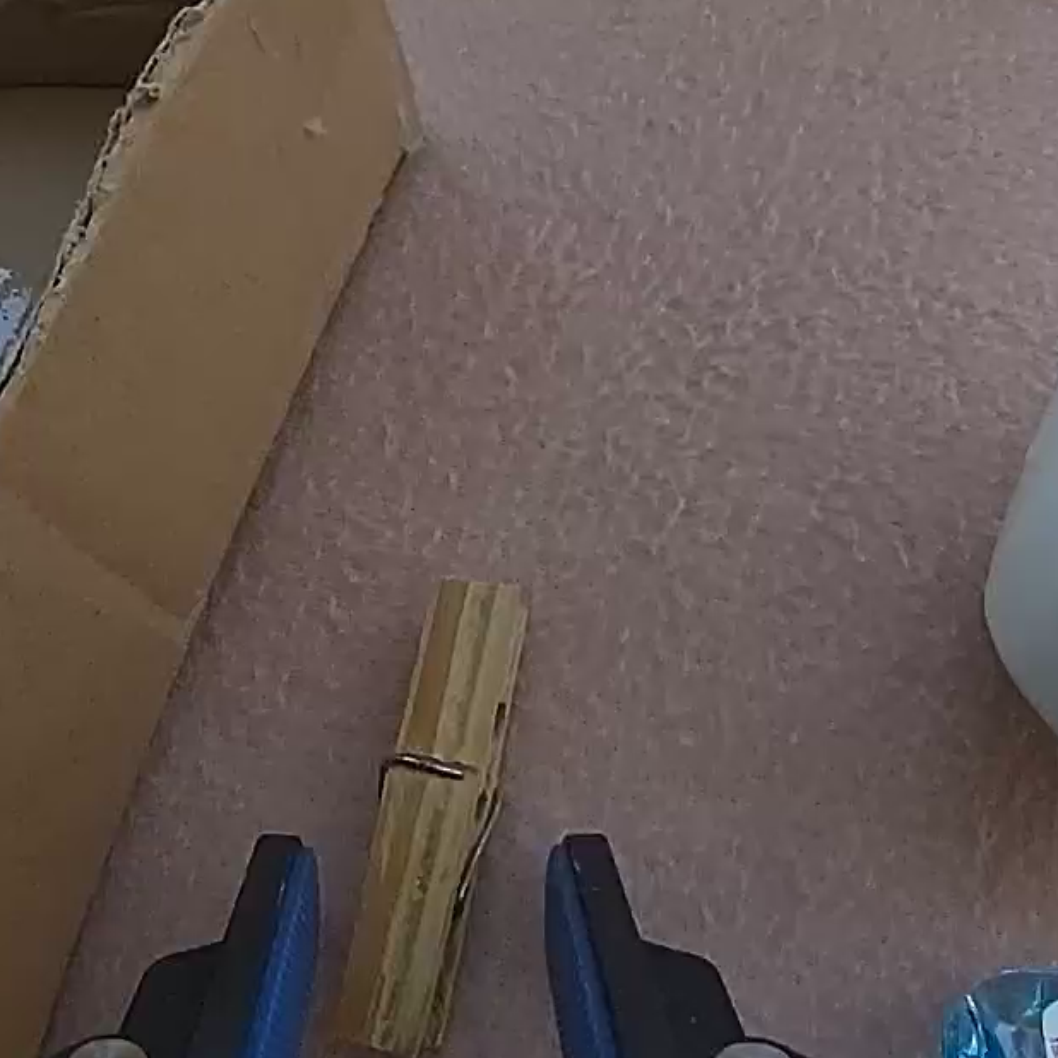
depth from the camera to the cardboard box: 18.8 cm
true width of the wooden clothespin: 1.4 cm
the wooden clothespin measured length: 5.9 cm
